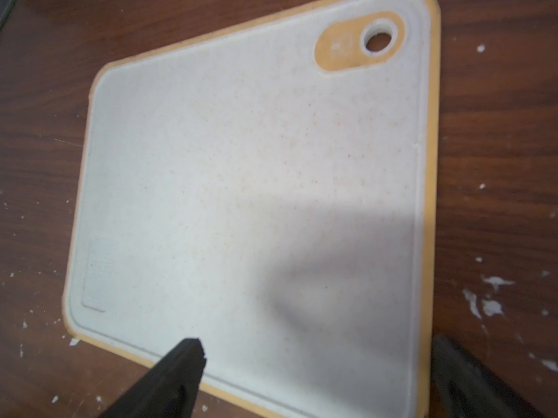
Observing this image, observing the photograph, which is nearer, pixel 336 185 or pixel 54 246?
pixel 336 185

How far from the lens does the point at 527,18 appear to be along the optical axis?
8.5 cm

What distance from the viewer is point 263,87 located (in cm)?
14.1

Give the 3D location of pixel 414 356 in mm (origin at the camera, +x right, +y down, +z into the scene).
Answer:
(57, 58, 92)

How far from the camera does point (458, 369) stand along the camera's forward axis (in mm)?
65

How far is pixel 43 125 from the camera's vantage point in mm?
270

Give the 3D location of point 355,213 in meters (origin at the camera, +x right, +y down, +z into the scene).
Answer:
(0.037, 0.002, 0.108)

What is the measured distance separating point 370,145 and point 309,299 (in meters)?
0.076

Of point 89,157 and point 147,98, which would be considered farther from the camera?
point 89,157

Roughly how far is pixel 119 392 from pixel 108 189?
0.449 feet

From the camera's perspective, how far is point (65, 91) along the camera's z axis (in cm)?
25.7

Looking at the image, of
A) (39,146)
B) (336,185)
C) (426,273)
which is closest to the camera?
(426,273)

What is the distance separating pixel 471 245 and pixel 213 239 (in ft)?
0.430

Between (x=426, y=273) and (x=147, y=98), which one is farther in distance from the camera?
(x=147, y=98)

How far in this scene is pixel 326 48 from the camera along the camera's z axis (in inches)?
4.90

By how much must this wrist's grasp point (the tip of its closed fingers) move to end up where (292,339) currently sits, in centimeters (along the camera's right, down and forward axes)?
(-0.4, 1.0, 2.2)

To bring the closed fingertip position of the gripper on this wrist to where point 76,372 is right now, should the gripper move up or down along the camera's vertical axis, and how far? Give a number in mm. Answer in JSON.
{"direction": "down", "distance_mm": 68}

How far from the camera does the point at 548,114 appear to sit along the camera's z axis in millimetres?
79

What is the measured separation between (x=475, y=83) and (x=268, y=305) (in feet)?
0.448

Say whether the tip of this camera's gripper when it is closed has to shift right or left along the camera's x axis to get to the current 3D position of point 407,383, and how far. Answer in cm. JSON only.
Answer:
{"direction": "right", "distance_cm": 4.2}

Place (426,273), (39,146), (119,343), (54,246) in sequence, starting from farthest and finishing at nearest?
(39,146), (54,246), (119,343), (426,273)

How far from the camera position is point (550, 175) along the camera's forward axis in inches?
3.03

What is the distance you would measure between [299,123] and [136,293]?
0.153m

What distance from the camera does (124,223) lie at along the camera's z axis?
0.187 metres

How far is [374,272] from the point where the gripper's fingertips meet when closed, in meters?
0.040

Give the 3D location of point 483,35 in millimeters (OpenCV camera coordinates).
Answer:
(88, -70, 92)

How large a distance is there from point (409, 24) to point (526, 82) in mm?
55
